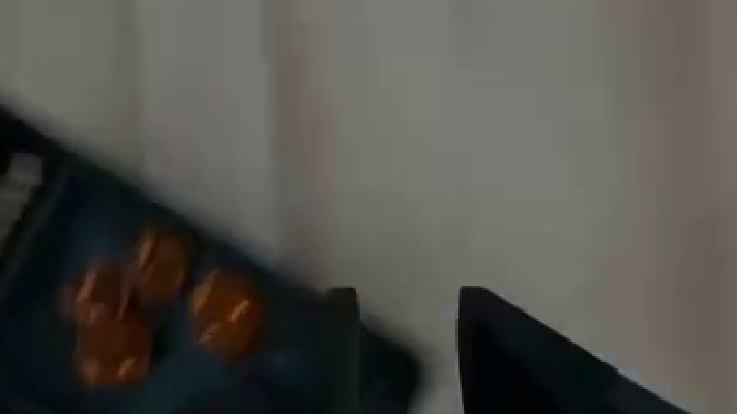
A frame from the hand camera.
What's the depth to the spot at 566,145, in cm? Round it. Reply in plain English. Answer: From the viewpoint of this photo, the spot at 566,145 is 21 centimeters away.
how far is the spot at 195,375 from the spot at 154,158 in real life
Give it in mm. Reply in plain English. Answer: The spot at 154,158 and the spot at 195,375 are 73 millimeters apart.
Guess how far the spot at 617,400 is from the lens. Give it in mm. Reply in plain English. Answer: Along the camera's viewing axis, the spot at 617,400 is 70 millimeters out.
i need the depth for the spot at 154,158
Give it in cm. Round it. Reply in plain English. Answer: Looking through the camera, the spot at 154,158 is about 23 centimeters away.
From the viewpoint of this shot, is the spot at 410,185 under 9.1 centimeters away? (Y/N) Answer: N
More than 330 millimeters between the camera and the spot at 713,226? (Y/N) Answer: N
